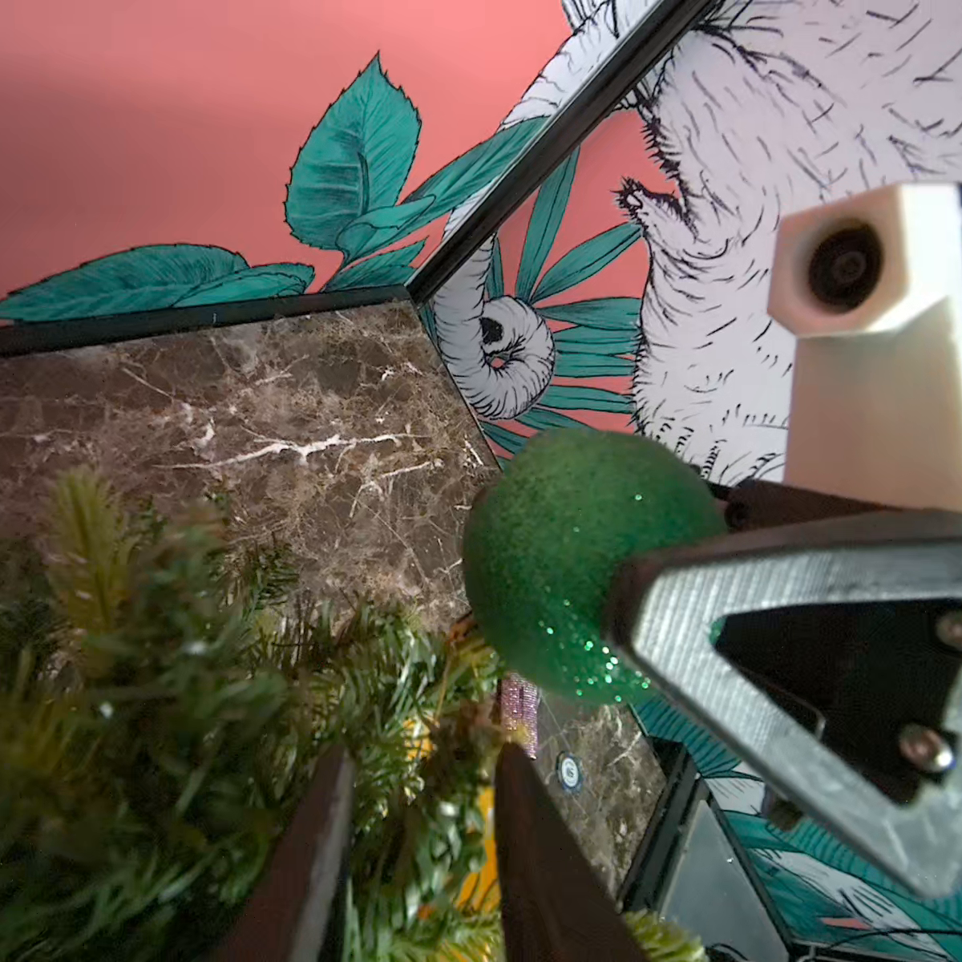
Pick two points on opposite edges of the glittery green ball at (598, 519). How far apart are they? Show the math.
Real size ≈ 5.1 cm
Edge pixels: (524, 674), (638, 436)
Size in pixels = sqrt((638 - 524)^2 + (674 - 436)^2) = 264 px
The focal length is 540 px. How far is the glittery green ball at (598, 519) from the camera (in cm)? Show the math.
Distance from the camera = focal length * real size / size in pixels = 540 * 5.1 / 264 = 10.4 cm
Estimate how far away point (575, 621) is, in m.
0.100
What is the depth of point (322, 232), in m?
0.581
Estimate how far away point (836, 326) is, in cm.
13.1
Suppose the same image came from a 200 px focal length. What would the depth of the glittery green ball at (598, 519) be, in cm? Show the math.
Distance from the camera = focal length * real size / size in pixels = 200 * 5.1 / 264 = 3.9 cm
